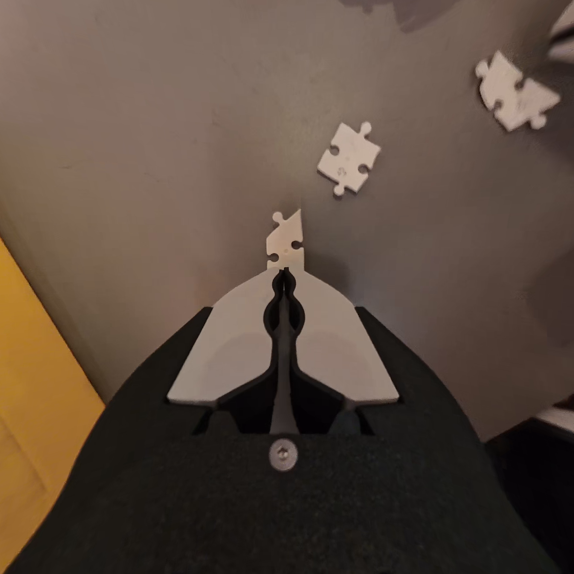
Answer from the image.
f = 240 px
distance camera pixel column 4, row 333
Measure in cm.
Pixel column 4, row 333 is at a depth of 12.9 cm.
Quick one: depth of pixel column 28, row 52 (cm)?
Measured from the camera, pixel column 28, row 52 is 13.8 cm away.
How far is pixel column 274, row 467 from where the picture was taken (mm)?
Along the camera's viewing axis, pixel column 274, row 467 is 48 mm out.
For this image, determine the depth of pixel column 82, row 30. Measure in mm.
The distance between the lens and pixel column 82, row 30 is 135 mm.
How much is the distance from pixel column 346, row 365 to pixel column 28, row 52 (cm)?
The direct distance between pixel column 346, row 365 and pixel column 28, row 52 works out to 23.8 cm.
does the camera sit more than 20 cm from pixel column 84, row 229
No.
